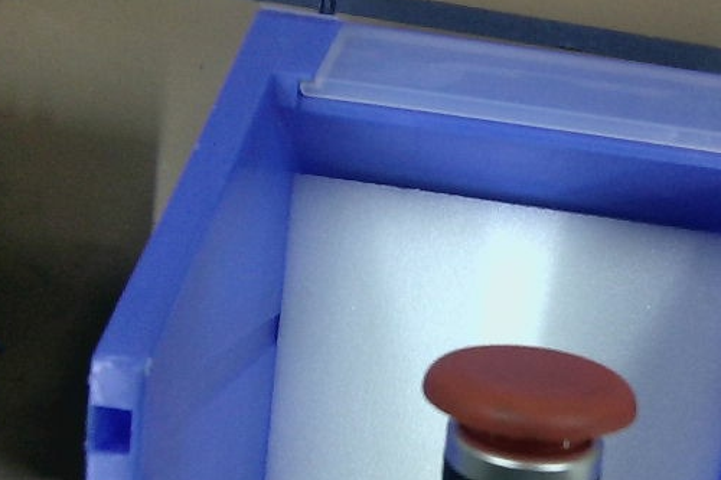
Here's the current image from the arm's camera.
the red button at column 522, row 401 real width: 4.3 cm
